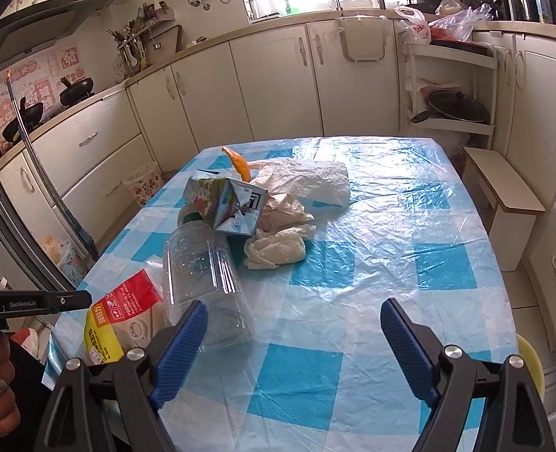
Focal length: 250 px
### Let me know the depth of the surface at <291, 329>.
6.8 inches from the camera.

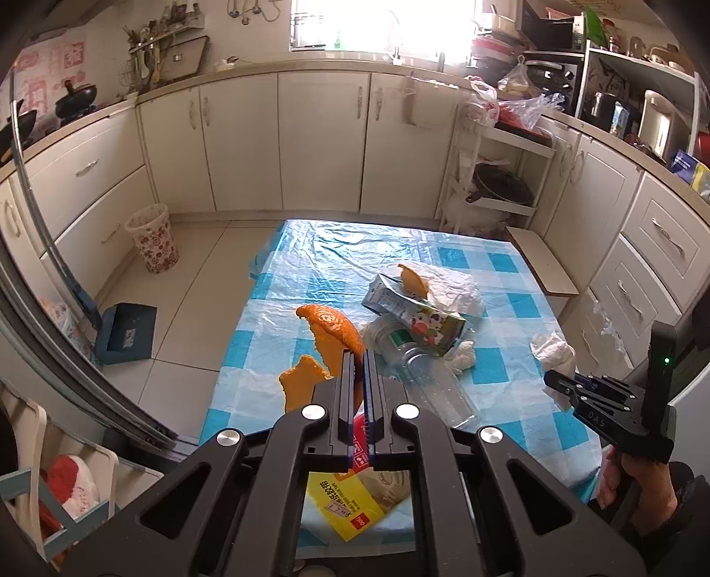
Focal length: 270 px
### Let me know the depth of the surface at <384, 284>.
12.4 inches from the camera.

